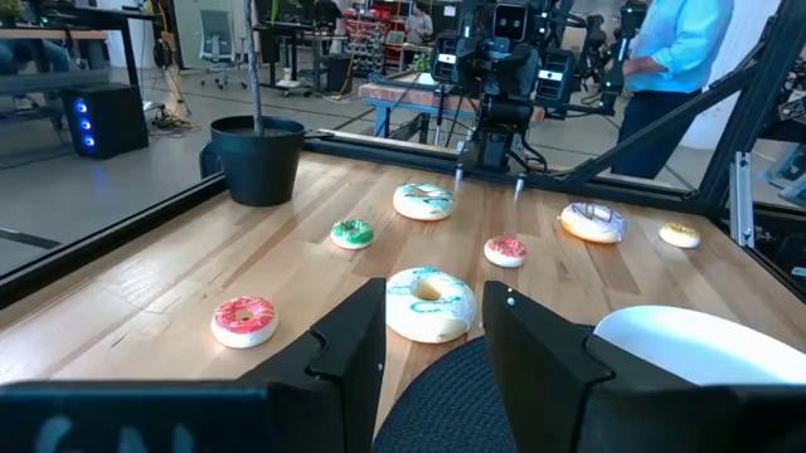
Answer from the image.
Q: Should the gripper go up or down in the onboard camera view so it's aimed squarely at the small pink donut seen at x=244, y=316? Answer in a sentence.
A: For the jaws to point directly at the small pink donut seen at x=244, y=316, the camera frame direction is down.
Q: Is the cream donut seen at x=430, y=297 less than 0.6 m from the gripper's fingertips? Reply YES or NO.
A: YES
Q: Check whether the green-white sprinkled donut seen at x=350, y=233 sits less than 0.85 m away from the jaw tips. Reply YES or NO.
A: YES
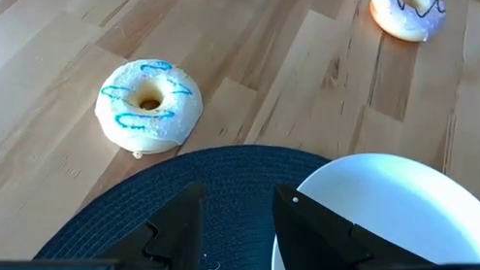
Q: Is the cream donut seen at x=149, y=99 less than 0.09 m from the gripper's fingertips? Reply YES or NO.
A: NO
Q: Check whether the white plate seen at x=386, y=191 sits less than 0.3 m away from the jaw tips. Reply YES or NO.
A: YES
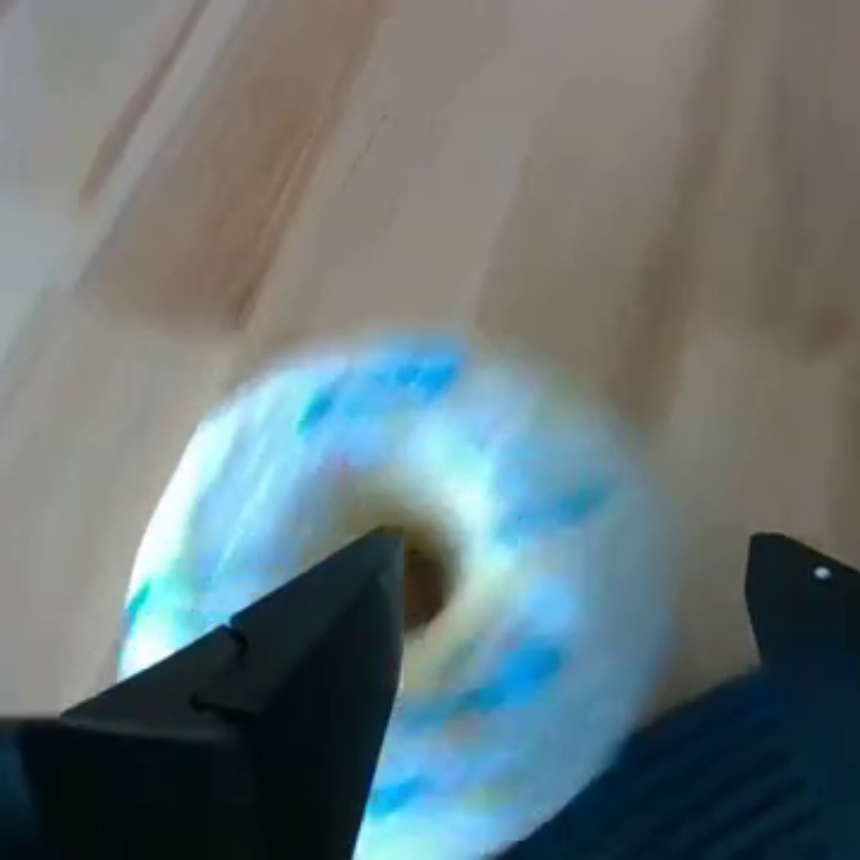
Q: Is the cream donut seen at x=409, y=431 less than 0.08 m from the gripper's fingertips? Reply YES or NO.
A: YES
